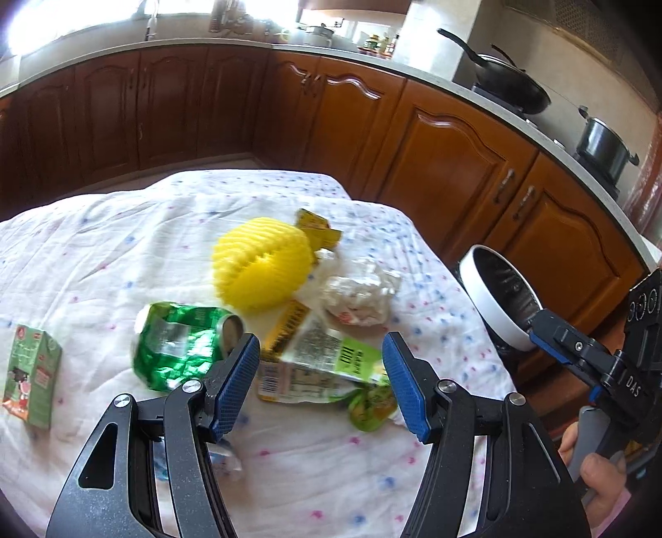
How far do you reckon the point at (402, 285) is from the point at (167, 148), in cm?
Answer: 140.9 centimeters
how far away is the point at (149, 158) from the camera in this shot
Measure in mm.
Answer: 1066 millimeters
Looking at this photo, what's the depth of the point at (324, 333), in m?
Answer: 0.201 meters
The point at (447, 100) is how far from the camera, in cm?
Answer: 53.8 centimeters
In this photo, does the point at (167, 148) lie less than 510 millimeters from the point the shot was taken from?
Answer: no
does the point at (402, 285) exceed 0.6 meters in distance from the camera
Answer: no
